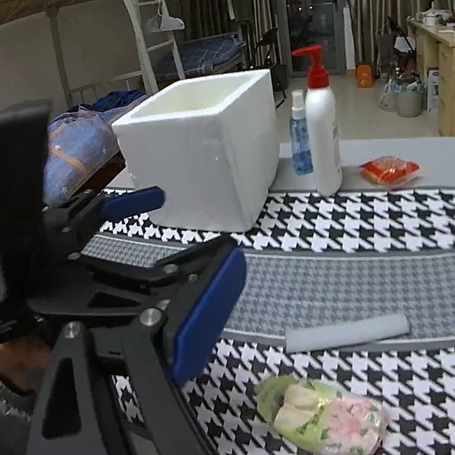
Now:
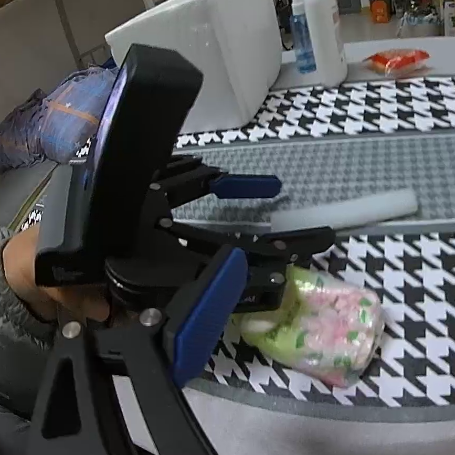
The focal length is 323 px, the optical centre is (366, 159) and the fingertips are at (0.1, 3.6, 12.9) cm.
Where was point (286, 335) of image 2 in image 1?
[312, 431]
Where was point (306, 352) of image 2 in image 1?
[329, 443]
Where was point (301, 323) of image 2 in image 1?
[324, 423]
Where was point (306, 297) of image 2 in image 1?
[328, 404]
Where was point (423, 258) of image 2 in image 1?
[413, 371]
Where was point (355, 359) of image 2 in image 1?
[366, 448]
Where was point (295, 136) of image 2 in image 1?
[297, 249]
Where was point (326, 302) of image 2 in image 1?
[344, 408]
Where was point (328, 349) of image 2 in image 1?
[345, 441]
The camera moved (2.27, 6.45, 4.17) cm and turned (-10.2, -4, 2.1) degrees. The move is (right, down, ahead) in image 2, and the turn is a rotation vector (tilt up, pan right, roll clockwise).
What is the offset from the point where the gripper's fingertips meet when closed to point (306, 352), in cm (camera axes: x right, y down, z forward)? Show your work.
In image 1: (329, 443)
Lens distortion: noticeable, but triangulation still works here
Corrected for the turn = (329, 443) rotated by (10.2, 4, -2.1) degrees = (363, 354)
Parallax in x = 363 - 306 = 57 px
Pixels from centre = 363 - 366 = -3 px
Depth = (focal length * move right - pixels from centre * move ahead) / parallax = (323 * 2.27 - (-3) * 4.17) / 57 = (733.21 - (-12.51)) / 57 = 745.72 / 57 = 13.1 cm
Right of the camera: about -2.9 cm
Down from the camera: about 9.1 cm
Offset = (right, down, depth) - fingertips = (-2.9, 9.1, 13.1) - (0.1, 3.6, 12.9) = (-3.0, 5.5, 0.2) cm
Between the fingers? no
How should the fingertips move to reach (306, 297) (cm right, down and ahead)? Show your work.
In image 1: (328, 404)
Lens distortion: too large to triangulate
Depth by eye: about 15.7 cm
Right of the camera: about -3.2 cm
Down from the camera: about 7.3 cm
Offset = (right, down, depth) - fingertips = (-3.2, 7.3, 15.7) - (0.1, 3.6, 12.9) = (-3.3, 3.7, 2.8) cm
Between the fingers? no
